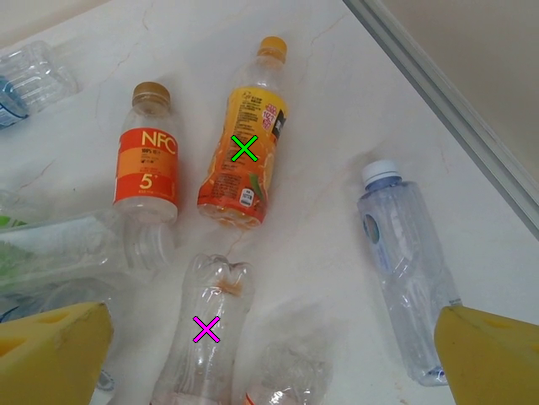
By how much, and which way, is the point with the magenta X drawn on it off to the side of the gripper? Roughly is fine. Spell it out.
left: five centimetres
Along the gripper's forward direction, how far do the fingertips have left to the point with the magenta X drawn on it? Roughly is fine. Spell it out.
twelve centimetres
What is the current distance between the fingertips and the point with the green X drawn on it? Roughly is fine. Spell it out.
twenty-two centimetres
